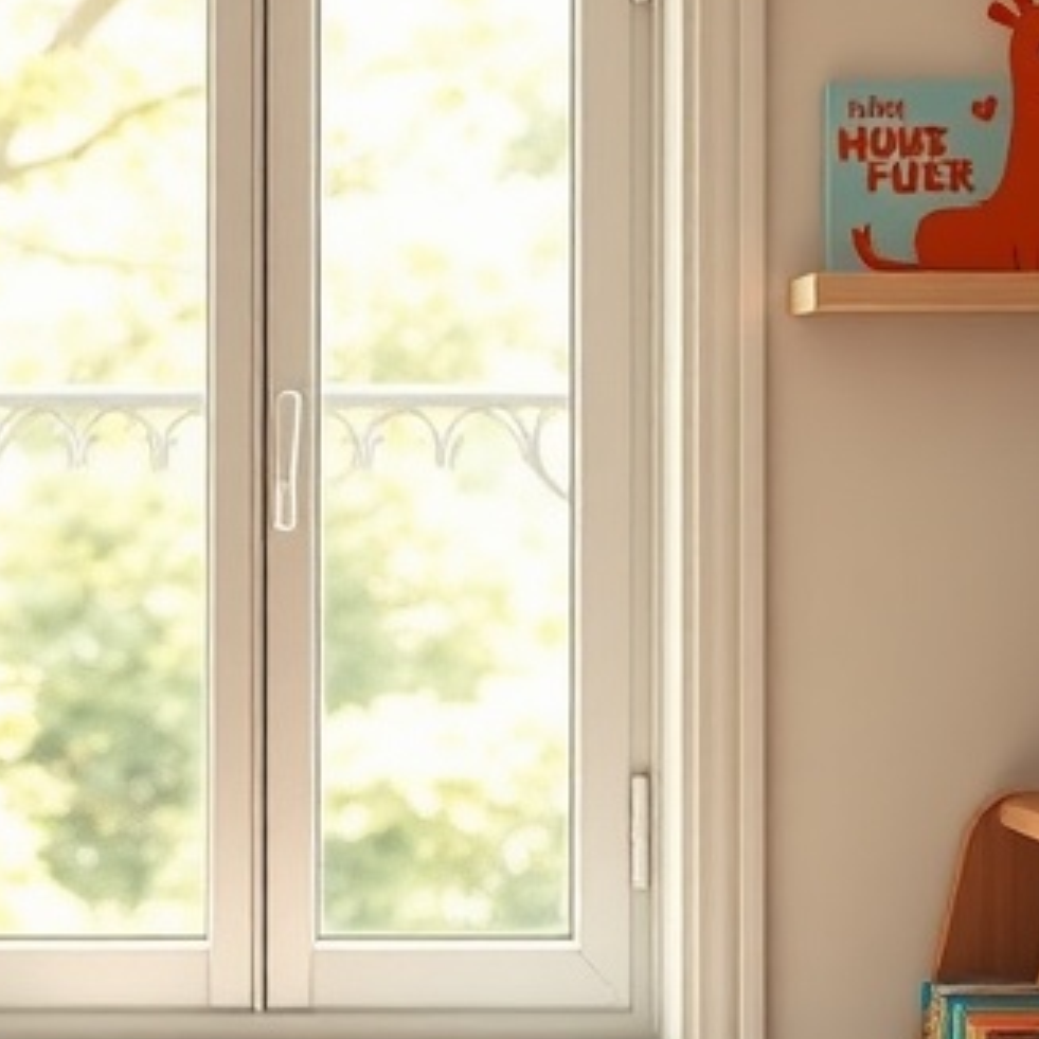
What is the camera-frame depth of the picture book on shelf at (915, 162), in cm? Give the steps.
Edges: (910, 76), (910, 266)
Physical size across the line of sight ~ 19.3 cm
Size in the image = 266 - 76 = 190 px
Focal length ~ 2790 px
Distance from the camera = focal length * physical size / size in the image = 2790 * 19.3 / 190 = 283.4 cm
